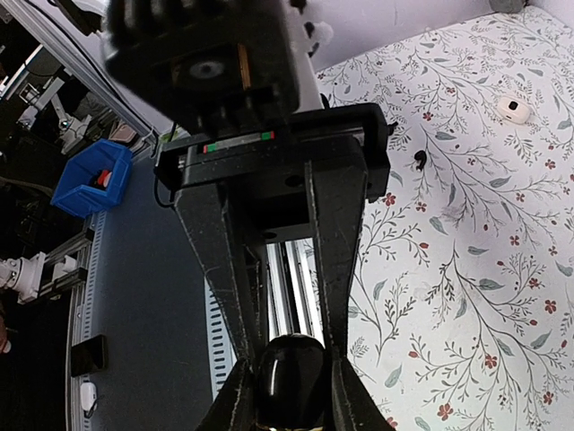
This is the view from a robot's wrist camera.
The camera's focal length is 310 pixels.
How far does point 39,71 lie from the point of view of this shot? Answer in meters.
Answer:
Approximately 0.543 m.
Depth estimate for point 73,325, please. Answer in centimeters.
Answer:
Around 57.1 cm.
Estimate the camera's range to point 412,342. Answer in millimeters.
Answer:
Roughly 306 mm from the viewpoint.
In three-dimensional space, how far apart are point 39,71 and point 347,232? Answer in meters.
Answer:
About 0.872 m, straight-line.
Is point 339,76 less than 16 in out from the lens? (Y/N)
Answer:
N
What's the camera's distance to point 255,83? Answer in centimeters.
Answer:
6.8 cm.
